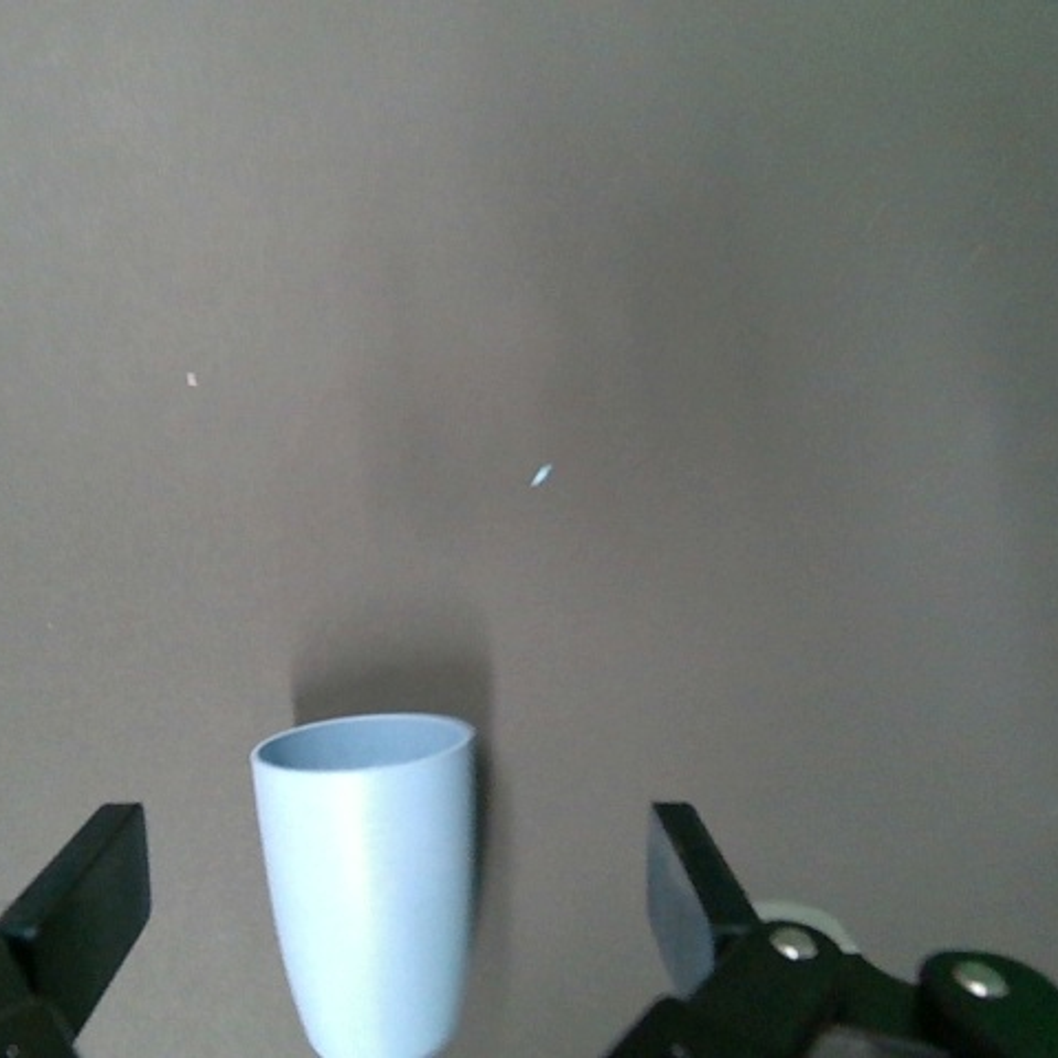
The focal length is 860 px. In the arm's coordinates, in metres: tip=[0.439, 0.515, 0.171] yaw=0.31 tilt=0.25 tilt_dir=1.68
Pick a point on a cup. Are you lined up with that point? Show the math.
Cup: at (366, 799)
Where the gripper would land: (386, 740)
Error right in the image ≈ -0.006 m
Error up in the image ≈ -0.014 m
Image right, in the arm's axes = (cos(yaw), sin(yaw)) = (cos(0.31), sin(0.31)) = (0.952, 0.305)
Image up, in the arm's axes = (-sin(yaw), cos(yaw)) = (-0.305, 0.952)
Move = error right × image right + error up × image up = -0.006 × (0.952, 0.305) + (-0.014) × (-0.305, 0.952) = (-0.001, -0.015) m
Target = tip + move = (0.439, 0.515) + (-0.001, -0.015) = (0.438, 0.500) m
Distance to move = √((-0.001)² + (-0.015)²) = 0.015 m
Lined up (within 0.02 m)? 0.015 < 0.02, so yes
